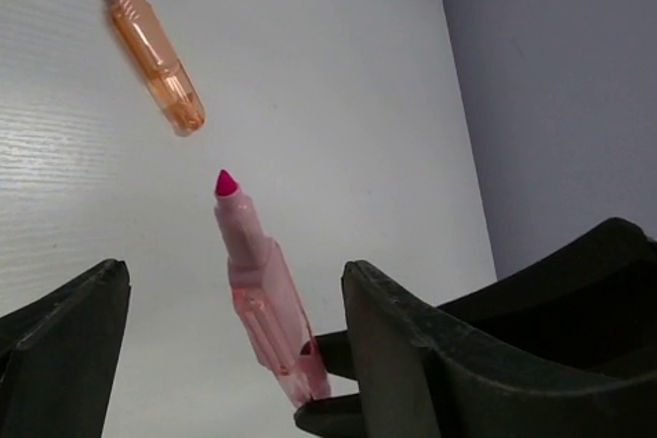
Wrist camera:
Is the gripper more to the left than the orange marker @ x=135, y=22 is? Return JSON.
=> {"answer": false}
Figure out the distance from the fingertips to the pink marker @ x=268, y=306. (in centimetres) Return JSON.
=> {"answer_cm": 1.5}
